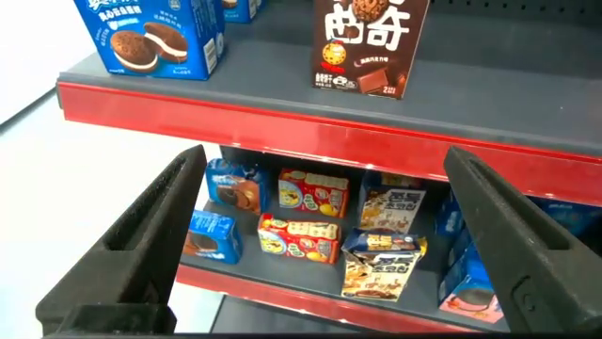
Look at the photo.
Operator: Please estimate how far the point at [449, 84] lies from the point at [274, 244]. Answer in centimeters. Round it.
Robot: Approx. 41cm
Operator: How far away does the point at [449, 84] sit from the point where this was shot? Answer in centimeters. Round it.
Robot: Approx. 31cm
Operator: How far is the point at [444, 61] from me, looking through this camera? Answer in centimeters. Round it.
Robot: Approx. 35cm
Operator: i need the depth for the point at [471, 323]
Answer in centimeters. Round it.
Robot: Approx. 53cm
